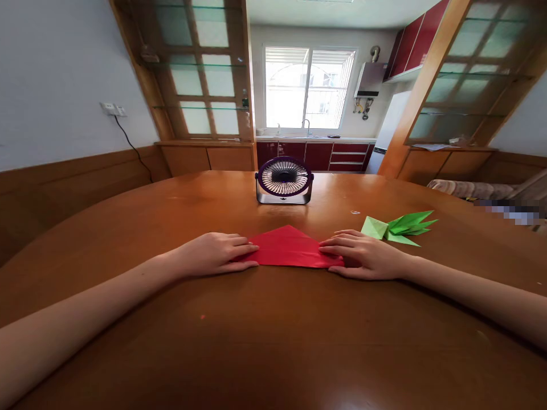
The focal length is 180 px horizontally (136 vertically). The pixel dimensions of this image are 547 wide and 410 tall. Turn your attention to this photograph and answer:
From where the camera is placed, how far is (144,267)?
0.785 feet

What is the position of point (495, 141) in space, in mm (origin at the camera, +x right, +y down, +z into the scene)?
(2232, -849, 1727)

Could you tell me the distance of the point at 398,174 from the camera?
1.726m

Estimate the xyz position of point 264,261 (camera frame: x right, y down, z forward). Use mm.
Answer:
(-14, 128, 310)

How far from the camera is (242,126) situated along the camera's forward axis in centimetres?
185.7

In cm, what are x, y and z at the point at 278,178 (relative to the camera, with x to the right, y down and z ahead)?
(1.6, -10.0, 52.1)

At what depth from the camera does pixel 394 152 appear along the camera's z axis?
1.787 metres

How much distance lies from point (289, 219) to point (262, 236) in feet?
0.357

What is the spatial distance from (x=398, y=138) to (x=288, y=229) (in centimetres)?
205.1

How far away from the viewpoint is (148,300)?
9.28 inches

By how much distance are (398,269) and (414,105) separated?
6.983ft

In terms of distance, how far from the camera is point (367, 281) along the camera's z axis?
0.263 metres

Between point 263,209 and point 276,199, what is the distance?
7.2 cm

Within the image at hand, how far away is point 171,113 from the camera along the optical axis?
1.816 m

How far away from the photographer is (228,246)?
10.89 inches

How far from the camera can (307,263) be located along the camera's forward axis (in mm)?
302
